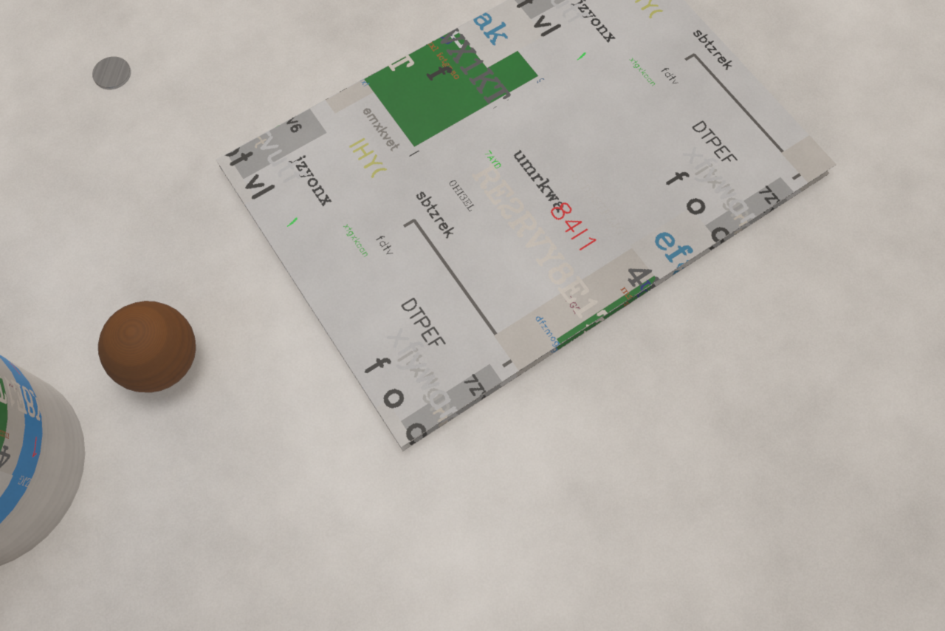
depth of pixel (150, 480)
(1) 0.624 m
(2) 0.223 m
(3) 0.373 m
(3) 0.373 m

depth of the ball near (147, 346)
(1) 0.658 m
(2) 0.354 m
(2) 0.354 m

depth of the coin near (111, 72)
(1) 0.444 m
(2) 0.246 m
(1) 0.444 m

